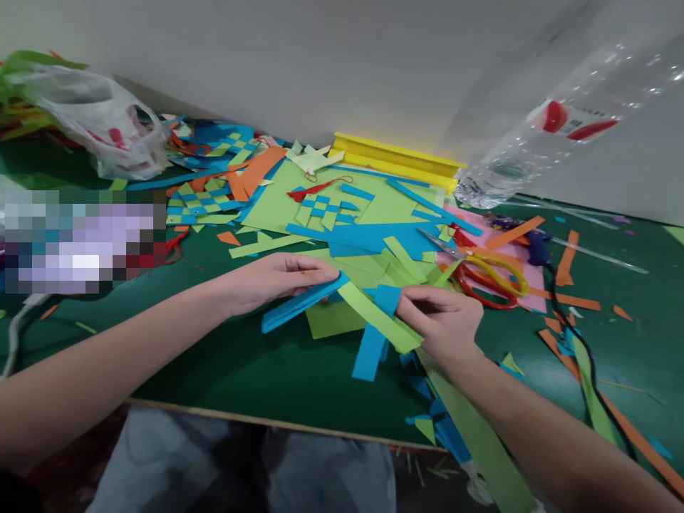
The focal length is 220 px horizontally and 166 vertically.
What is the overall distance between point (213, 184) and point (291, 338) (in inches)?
13.15

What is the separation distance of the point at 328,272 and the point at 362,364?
107 mm

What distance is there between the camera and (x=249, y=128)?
433 mm

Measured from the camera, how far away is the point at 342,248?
325 millimetres

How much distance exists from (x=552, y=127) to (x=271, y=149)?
430 mm

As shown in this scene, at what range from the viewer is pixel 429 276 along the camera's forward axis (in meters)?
0.329

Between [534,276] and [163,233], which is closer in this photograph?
[163,233]

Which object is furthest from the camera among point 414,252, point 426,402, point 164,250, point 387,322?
point 414,252

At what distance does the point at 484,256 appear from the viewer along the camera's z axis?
368 millimetres

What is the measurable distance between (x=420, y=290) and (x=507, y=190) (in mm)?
372

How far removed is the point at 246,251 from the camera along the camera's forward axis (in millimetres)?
298

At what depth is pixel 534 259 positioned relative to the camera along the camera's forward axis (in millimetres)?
394

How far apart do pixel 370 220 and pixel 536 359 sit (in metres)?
0.324

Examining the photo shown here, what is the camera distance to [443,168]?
0.465m

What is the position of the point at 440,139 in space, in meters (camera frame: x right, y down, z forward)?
(0.180, -0.286, 0.426)

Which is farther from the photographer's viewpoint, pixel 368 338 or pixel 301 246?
pixel 301 246

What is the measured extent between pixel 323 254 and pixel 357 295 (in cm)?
13.9

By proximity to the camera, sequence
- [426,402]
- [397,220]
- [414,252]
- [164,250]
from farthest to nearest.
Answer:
[397,220] > [414,252] > [164,250] > [426,402]

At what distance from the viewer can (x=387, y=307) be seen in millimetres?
189

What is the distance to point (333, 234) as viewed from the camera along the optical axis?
1.114ft

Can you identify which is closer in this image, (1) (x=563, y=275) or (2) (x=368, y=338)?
(2) (x=368, y=338)

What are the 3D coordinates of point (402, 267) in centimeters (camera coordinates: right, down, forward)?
(8.7, 2.1, 32.6)

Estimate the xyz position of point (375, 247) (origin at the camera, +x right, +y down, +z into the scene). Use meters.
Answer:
(0.050, -0.018, 0.336)
